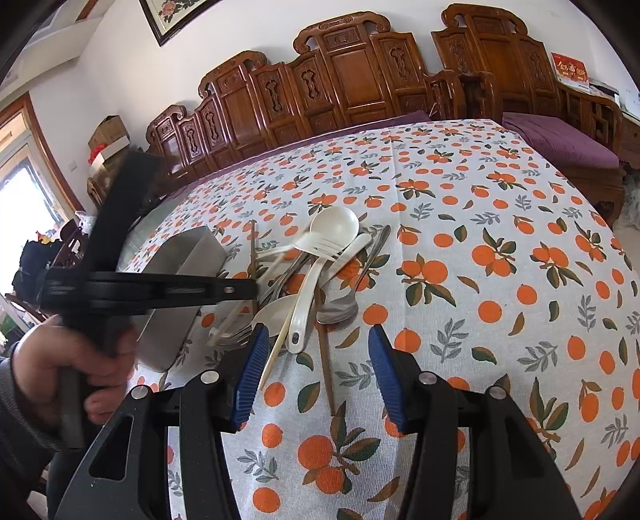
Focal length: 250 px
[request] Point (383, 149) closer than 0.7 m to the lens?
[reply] Yes
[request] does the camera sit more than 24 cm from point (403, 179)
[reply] Yes
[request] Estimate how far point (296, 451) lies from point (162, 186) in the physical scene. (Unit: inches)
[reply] Approximately 87.8 in.
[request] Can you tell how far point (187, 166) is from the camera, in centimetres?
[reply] Maybe 153.9 cm.
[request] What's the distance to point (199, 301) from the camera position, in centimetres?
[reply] I'd say 14.0 cm.
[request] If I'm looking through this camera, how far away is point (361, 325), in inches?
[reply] Its depth is about 7.8 in.
